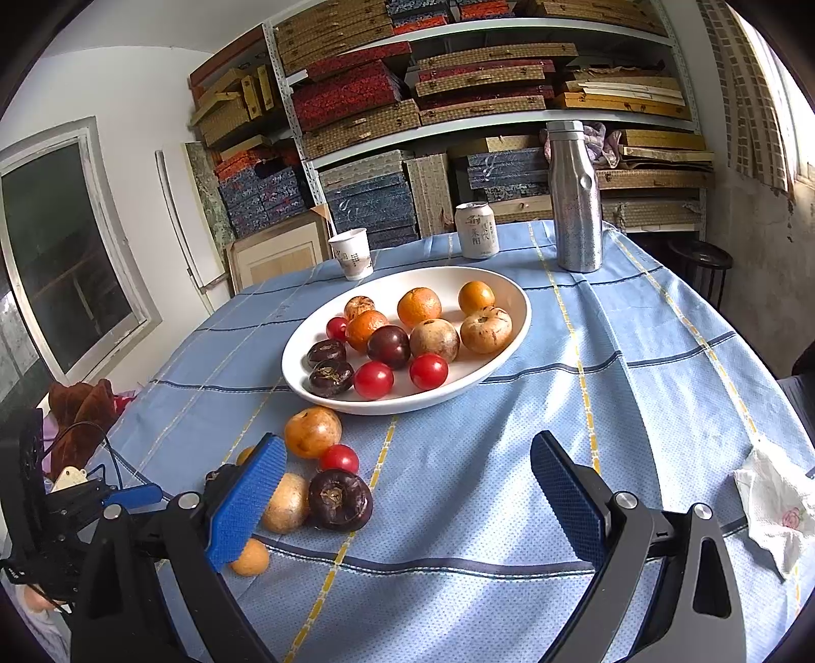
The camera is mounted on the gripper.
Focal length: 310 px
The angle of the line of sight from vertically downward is 61 deg.
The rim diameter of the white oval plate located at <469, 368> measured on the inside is 24.9 centimeters.
